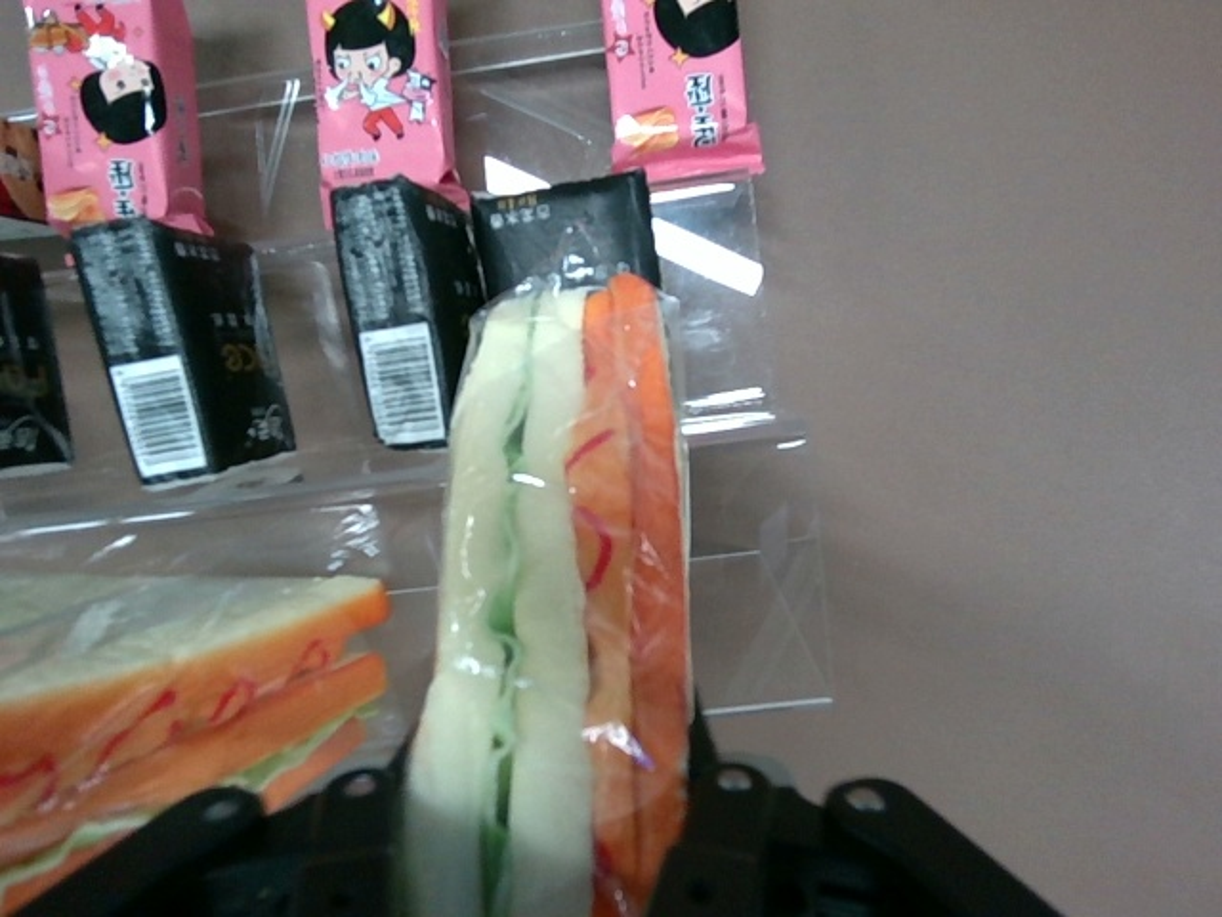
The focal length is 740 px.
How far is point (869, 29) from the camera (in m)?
0.320
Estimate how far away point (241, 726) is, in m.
0.161
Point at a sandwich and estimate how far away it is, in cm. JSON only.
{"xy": [548, 746], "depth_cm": 11.4}
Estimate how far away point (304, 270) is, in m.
0.340
